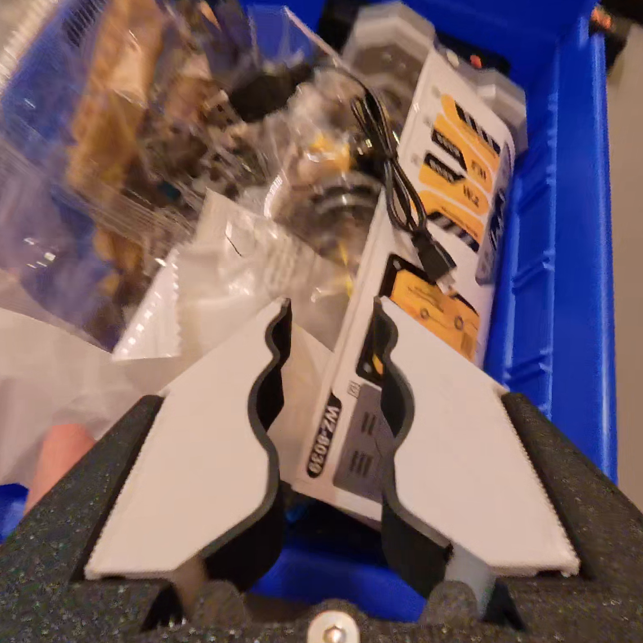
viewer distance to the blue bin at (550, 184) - 209 mm.
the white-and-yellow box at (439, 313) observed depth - 175 mm.
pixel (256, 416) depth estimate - 88 mm.
